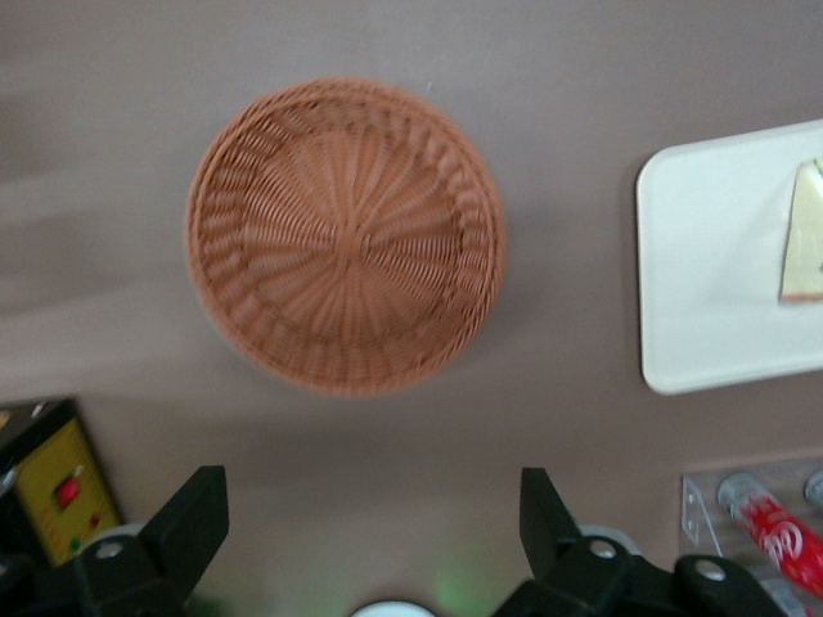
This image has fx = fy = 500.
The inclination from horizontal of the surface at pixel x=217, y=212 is 59 degrees.
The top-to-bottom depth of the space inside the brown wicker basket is 4.6 centimeters.
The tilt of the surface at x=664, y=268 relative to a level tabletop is 0 degrees.
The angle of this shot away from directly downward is 19 degrees.
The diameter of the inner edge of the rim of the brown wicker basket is 27.3 centimeters.
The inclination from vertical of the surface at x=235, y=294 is 33 degrees.
